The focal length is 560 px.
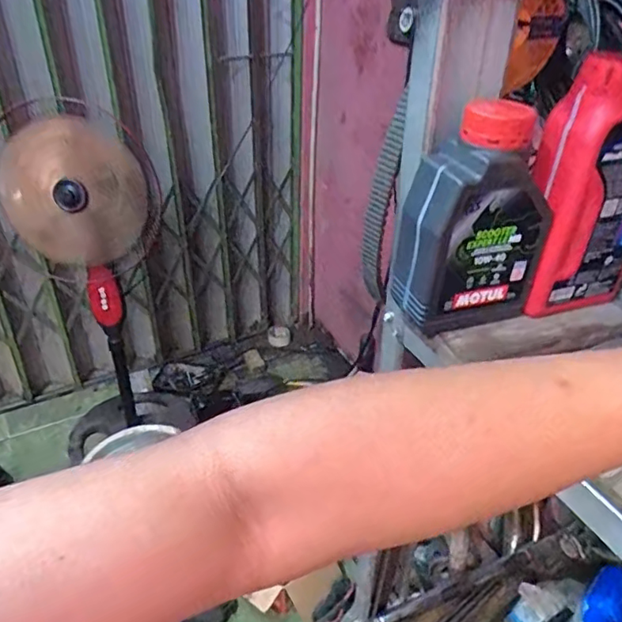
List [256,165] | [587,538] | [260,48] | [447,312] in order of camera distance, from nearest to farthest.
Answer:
[447,312] → [587,538] → [260,48] → [256,165]

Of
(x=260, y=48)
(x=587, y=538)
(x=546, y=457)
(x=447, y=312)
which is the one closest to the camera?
(x=546, y=457)

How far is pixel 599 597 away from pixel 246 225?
1489mm

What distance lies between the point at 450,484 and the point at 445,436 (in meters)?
0.02

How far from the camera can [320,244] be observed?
2.07 metres

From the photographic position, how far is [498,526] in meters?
0.99

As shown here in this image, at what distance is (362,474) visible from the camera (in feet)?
0.75

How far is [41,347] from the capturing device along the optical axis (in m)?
1.92

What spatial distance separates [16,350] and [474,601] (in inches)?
65.09

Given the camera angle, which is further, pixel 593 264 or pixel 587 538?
pixel 587 538

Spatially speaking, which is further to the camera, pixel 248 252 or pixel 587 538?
pixel 248 252

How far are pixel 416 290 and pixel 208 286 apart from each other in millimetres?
1666

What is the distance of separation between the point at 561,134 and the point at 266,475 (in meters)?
0.38

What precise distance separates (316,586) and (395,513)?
4.073 ft

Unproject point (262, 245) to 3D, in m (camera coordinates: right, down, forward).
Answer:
(-0.177, -0.238, 2.036)

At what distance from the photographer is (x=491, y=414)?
24.0cm

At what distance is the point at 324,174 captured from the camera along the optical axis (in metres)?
1.91

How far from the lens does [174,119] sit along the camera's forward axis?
1.55m

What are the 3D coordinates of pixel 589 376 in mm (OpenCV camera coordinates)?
(125, 29, 250)

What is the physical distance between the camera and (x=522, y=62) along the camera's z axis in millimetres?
494

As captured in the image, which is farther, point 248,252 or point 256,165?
point 248,252

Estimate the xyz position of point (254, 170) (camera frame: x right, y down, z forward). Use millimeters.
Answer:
(-181, -450, 1791)

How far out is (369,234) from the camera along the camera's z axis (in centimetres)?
55.1
